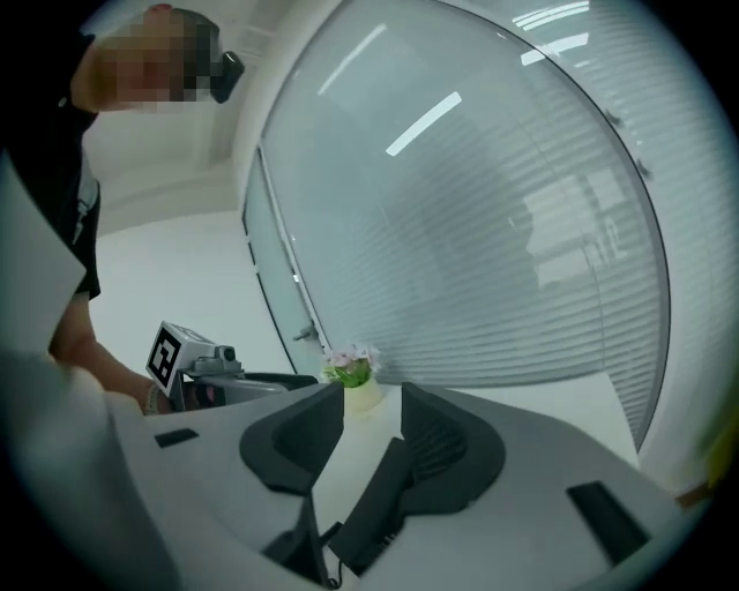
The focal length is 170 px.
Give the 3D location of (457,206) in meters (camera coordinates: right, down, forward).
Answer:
(0.183, -0.189, 0.325)

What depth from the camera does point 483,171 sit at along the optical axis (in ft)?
0.878

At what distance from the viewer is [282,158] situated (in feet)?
2.315

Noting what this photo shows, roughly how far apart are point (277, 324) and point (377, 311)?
3.983ft

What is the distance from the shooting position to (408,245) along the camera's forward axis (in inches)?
16.98

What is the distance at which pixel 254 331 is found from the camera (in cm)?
137.9

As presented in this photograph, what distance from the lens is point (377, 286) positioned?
0.542 metres

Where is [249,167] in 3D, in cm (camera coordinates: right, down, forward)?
(-94.3, -99.2, 102.1)

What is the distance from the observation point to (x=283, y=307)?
114.2 cm

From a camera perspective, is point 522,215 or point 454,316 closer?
point 522,215

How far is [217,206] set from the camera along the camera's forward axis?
135.3cm

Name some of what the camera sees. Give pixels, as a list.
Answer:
- phone [377, 514]

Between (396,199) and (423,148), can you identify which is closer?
(423,148)

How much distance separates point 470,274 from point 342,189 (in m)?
0.459

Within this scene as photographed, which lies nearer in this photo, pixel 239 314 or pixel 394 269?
pixel 394 269

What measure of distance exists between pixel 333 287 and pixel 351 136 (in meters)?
0.536

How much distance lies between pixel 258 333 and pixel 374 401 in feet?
4.496

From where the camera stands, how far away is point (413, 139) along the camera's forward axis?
0.326 metres
